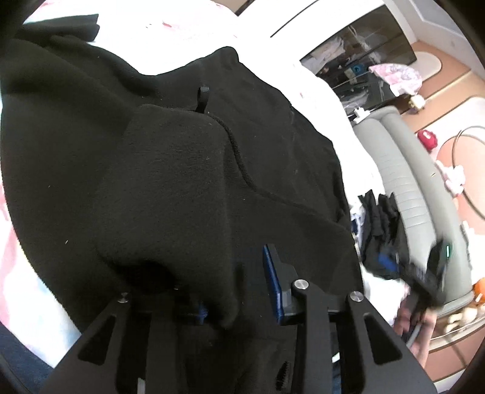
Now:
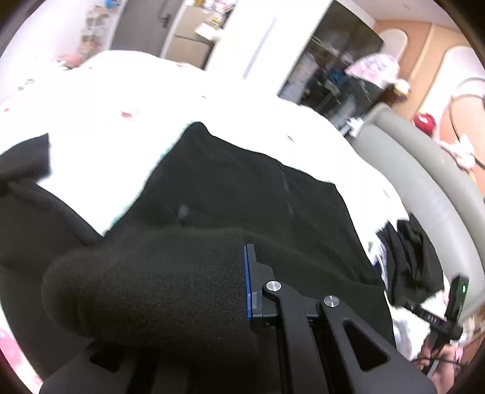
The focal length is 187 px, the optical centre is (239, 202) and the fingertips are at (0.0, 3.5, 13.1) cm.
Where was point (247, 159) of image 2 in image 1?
[265, 90]
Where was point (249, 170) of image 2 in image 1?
[265, 98]
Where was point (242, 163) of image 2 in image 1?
[261, 92]
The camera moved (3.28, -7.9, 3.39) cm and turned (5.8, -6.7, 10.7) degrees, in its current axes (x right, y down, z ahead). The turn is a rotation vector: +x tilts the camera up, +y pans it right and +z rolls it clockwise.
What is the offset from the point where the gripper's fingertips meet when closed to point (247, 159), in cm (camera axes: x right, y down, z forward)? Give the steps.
In image 1: (265, 90)
Lens distortion: too large to triangulate
Depth ≈ 26.0 cm
Right of the camera = (x - centre x) × depth / focal length = (247 - 239) × 26.0 / 187 = 1.1 cm
Down from the camera = (y - centre y) × depth / focal length = (159 - 202) × 26.0 / 187 = -6.0 cm
Offset = (right, down, depth) - fingertips = (1.1, -6.0, 26.0) - (0.0, 3.5, 13.1) = (1.1, -9.5, 12.9) cm
Is that point where the fingertips would close? no
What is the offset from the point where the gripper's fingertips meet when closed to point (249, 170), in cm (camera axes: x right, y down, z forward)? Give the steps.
In image 1: (265, 98)
Lens distortion: too large to triangulate
Depth ≈ 25.3 cm
Right of the camera = (x - centre x) × depth / focal length = (249 - 239) × 25.3 / 187 = 1.4 cm
Down from the camera = (y - centre y) × depth / focal length = (170 - 202) × 25.3 / 187 = -4.3 cm
Offset = (right, down, depth) - fingertips = (1.4, -4.3, 25.3) - (0.0, 3.5, 13.1) = (1.4, -7.8, 12.2) cm
Is that point where the fingertips would close? no
